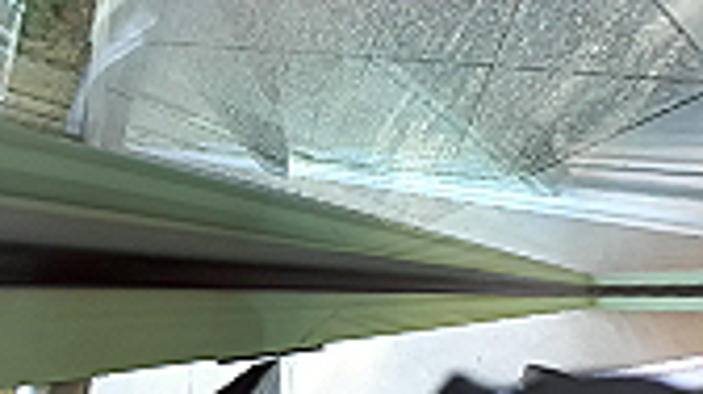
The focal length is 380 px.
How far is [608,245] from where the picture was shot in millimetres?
921

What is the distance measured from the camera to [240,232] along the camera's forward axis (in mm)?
173

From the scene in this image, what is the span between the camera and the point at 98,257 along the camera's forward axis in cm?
12.9

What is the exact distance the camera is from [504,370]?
39.81 inches

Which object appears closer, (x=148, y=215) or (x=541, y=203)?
(x=148, y=215)

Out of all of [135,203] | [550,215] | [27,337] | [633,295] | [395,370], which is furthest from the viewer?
[395,370]

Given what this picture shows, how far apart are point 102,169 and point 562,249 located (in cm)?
106.2

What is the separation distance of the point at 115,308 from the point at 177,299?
0.071 ft

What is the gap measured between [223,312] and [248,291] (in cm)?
1.4

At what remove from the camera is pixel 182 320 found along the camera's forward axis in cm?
15.4

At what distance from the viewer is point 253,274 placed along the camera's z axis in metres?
0.173

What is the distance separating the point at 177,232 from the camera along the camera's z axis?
15.1 centimetres

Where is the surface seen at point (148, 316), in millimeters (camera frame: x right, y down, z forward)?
(-78, 46, 146)

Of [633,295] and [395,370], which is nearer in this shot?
[633,295]

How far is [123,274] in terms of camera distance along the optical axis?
0.135 metres

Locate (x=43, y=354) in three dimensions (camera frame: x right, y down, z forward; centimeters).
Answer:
(-9.9, 5.1, 12.2)

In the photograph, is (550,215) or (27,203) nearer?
(27,203)

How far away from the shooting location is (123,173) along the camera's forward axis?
150mm

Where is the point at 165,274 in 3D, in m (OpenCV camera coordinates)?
(-0.071, 0.030, 0.145)

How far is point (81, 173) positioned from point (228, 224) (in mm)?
59

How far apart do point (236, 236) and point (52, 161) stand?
7.1cm

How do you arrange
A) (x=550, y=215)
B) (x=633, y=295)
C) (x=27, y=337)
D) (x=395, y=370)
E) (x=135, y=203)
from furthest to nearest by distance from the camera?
(x=395, y=370)
(x=550, y=215)
(x=633, y=295)
(x=135, y=203)
(x=27, y=337)

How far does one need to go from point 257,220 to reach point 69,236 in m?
0.076
